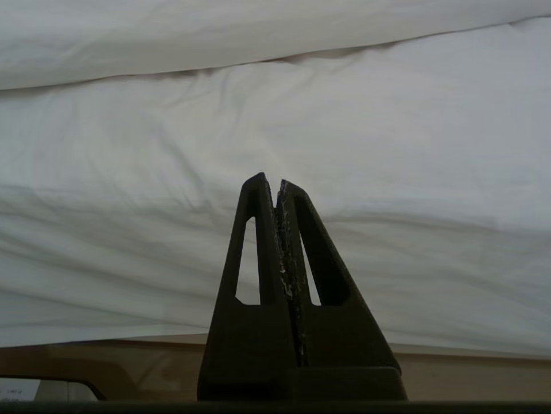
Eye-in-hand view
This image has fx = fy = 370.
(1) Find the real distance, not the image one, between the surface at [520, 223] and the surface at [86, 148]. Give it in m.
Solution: 0.36m.
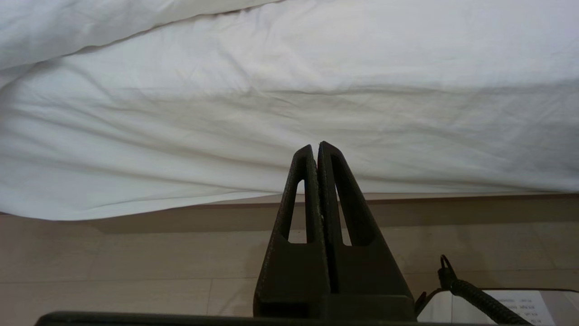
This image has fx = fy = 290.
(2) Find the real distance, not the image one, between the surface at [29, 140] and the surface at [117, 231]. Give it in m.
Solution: 0.47m.
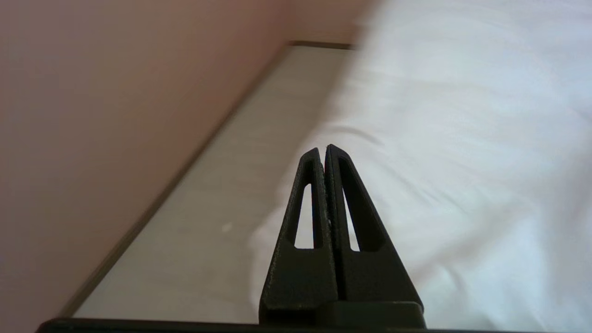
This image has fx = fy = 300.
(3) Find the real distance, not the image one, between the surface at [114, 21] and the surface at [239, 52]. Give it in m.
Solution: 0.82m.
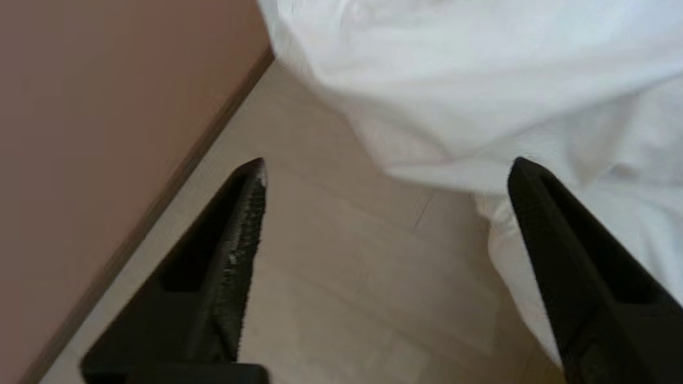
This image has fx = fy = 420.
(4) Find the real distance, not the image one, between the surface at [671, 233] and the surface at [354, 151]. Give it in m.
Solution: 0.76m.
